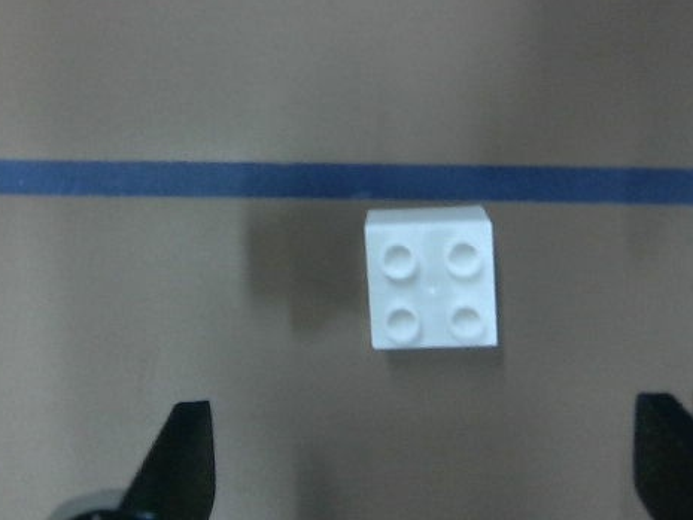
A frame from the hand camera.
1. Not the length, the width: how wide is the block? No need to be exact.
3 centimetres
